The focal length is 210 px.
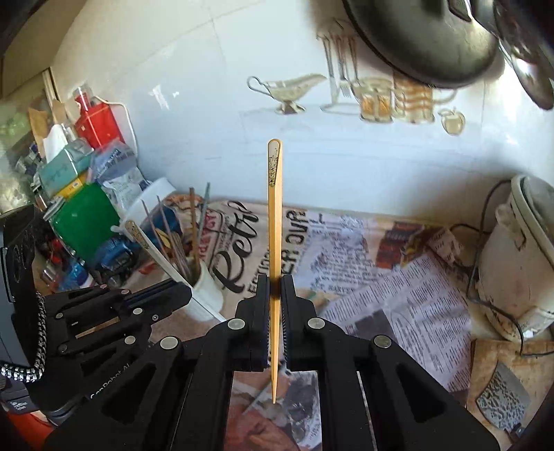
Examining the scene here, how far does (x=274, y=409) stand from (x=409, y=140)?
467 mm

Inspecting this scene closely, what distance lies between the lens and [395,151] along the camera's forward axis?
11.81 inches

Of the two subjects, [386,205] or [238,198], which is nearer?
[386,205]

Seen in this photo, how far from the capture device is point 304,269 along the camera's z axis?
0.404 metres

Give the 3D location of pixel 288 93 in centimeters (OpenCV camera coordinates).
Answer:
(2.9, -22.4, 30.2)

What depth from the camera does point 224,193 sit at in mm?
528

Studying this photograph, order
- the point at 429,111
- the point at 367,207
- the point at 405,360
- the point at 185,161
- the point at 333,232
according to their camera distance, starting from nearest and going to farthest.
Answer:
1. the point at 405,360
2. the point at 429,111
3. the point at 367,207
4. the point at 333,232
5. the point at 185,161

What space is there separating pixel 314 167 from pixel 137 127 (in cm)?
48.5

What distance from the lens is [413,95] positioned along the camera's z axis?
22.2 cm

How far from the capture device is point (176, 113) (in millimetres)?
395

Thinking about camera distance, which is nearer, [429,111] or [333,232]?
[429,111]

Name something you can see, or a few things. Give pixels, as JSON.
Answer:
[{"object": "yellow chopstick", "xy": [275, 215]}, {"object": "cleaver", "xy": [502, 396]}, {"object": "red container", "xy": [95, 123]}, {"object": "green box", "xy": [85, 217]}]

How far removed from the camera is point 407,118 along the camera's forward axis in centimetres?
25.4

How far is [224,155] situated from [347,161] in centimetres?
25.8

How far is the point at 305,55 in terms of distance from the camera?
244mm

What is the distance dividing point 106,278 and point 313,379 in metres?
0.516

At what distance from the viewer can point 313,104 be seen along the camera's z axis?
0.992 feet

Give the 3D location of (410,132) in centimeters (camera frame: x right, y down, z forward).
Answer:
(22.5, -15.6, 26.6)
